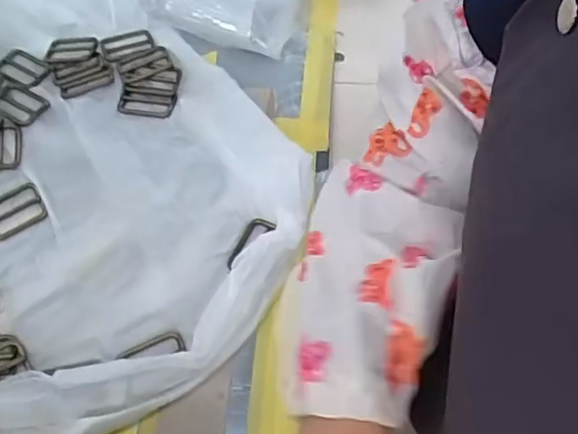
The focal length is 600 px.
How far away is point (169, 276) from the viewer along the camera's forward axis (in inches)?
15.87

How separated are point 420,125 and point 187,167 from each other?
7.94 inches

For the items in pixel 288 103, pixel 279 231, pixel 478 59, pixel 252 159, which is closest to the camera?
pixel 478 59

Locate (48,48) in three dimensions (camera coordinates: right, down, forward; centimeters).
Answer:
(-20.2, -14.2, 49.6)

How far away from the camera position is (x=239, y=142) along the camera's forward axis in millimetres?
443

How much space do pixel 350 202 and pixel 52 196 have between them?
23.4 centimetres

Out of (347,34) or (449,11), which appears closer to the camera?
(449,11)

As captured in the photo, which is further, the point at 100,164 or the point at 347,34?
the point at 347,34

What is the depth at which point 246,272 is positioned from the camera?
0.395m

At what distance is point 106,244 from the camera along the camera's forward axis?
0.410 metres

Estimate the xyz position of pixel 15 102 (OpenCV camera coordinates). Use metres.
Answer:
(-0.215, -0.090, 0.464)

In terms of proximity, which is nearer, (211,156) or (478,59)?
(478,59)

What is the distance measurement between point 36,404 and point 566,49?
32.7 centimetres

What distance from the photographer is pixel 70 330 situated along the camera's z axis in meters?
0.386

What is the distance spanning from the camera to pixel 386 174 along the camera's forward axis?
0.309 meters

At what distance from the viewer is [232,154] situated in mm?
439

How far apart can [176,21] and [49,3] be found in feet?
0.353

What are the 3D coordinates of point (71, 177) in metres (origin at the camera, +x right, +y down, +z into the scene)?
(-0.158, -0.029, 0.432)

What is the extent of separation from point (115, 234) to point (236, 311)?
103 millimetres

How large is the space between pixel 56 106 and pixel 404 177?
29.1 cm

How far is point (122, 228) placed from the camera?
41.6 centimetres

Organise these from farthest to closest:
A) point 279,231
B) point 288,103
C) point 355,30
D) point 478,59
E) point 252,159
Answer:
point 355,30, point 288,103, point 252,159, point 279,231, point 478,59

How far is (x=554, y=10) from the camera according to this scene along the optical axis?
207mm
